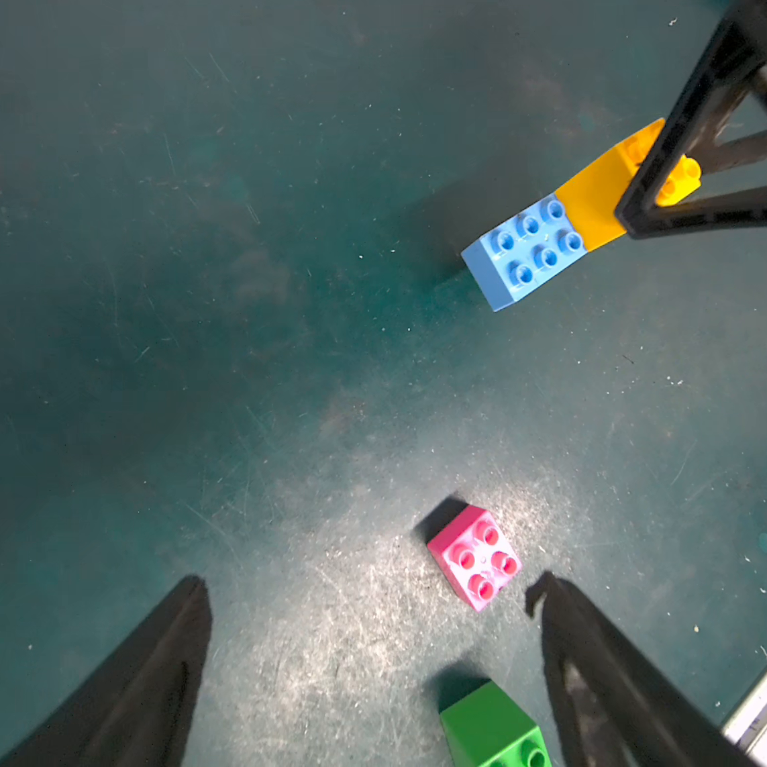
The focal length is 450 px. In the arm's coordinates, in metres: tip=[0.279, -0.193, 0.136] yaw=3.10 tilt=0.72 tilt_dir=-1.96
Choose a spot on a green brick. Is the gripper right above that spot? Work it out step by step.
Green brick: at (494, 735)
Spot straight below the gripper: (300, 524)
Error right in the picture: about 0.080 m
Error up in the picture: about -0.080 m
Picture right, in the arm's axes = (cos(yaw), sin(yaw)) = (cos(3.10), sin(3.10)) = (-0.999, 0.042)
Picture up, in the arm's axes = (-sin(yaw), cos(yaw)) = (-0.042, -0.999)
Move = error right * picture right + error up * picture up = 0.080 * (-0.999, 0.042) + (-0.080) * (-0.042, -0.999) = (-0.077, 0.083) m
Target = tip + move = (0.279, -0.193) + (-0.077, 0.083) = (0.202, -0.110) m
Distance to move = sqrt((-0.077)^2 + 0.083^2) = 0.113 m
Lined up (within 0.02 m)? 0.113 >= 0.02, so no
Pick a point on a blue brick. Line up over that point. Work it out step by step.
Blue brick: at (529, 248)
Spot straight below the gripper: (300, 524)
Error right in the picture: about 0.091 m
Error up in the picture: about 0.114 m
Picture right, in the arm's axes = (cos(yaw), sin(yaw)) = (cos(3.10), sin(3.10)) = (-0.999, 0.042)
Picture up, in the arm's axes = (-sin(yaw), cos(yaw)) = (-0.042, -0.999)
Move = error right * picture right + error up * picture up = 0.091 * (-0.999, 0.042) + 0.114 * (-0.042, -0.999) = (-0.096, -0.110) m
Target = tip + move = (0.279, -0.193) + (-0.096, -0.110) = (0.183, -0.303) m
Distance to move = sqrt((-0.096)^2 + (-0.110)^2) = 0.146 m
Lined up to begin with (within 0.02 m)? 0.146 >= 0.02, so no
